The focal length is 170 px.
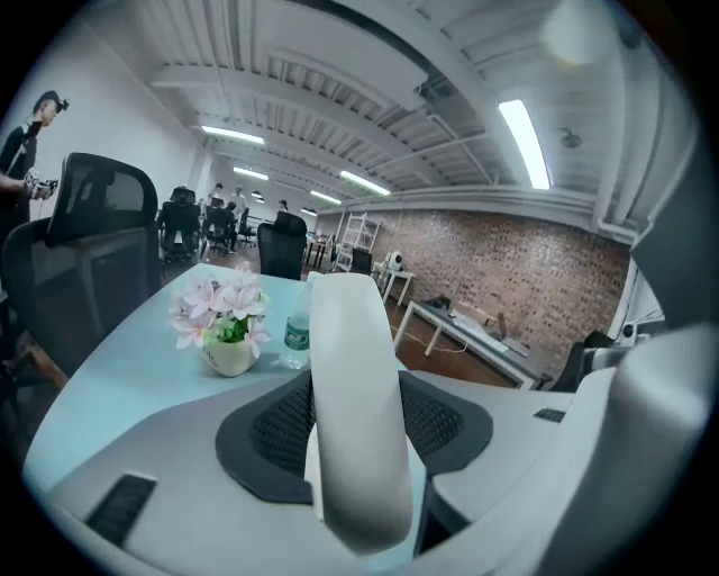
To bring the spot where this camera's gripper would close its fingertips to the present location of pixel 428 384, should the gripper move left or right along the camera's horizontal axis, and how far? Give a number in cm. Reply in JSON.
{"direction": "right", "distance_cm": 3.2}

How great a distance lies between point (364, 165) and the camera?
3901 mm

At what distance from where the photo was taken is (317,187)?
16.934 feet

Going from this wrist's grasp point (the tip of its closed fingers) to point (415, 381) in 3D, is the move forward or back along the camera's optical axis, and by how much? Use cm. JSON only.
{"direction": "back", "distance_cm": 2.0}

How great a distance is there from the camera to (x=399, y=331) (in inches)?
67.51

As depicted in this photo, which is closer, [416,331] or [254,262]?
[416,331]

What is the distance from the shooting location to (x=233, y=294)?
246mm

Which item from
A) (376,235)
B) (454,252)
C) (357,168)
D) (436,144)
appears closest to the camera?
(436,144)

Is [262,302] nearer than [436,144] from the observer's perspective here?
Yes

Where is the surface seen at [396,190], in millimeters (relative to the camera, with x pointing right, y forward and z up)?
(1158, 4587, 2768)

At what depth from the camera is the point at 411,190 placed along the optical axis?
373.8cm

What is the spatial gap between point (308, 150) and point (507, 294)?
198.00 inches

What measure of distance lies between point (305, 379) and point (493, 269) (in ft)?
11.36

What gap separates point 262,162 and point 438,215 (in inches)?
197.19

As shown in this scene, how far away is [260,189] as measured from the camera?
4554 millimetres

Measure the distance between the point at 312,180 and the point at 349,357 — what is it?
19.442ft

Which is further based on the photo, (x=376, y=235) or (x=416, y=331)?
(x=376, y=235)

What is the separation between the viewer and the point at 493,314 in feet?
7.86

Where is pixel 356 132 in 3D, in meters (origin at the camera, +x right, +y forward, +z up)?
(-0.002, 2.128, 2.376)

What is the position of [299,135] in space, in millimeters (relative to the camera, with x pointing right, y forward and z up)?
(-1276, 2951, 3307)

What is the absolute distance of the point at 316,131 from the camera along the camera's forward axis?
2702 mm

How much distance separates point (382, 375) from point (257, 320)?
0.28 meters

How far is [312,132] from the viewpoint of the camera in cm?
275.8

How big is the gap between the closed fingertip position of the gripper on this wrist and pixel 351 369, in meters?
0.02

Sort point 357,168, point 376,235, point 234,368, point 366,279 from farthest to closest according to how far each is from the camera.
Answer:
point 376,235
point 357,168
point 234,368
point 366,279

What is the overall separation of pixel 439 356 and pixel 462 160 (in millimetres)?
3335

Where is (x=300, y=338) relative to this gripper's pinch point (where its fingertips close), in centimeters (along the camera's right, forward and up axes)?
(-12.8, 23.2, -6.1)
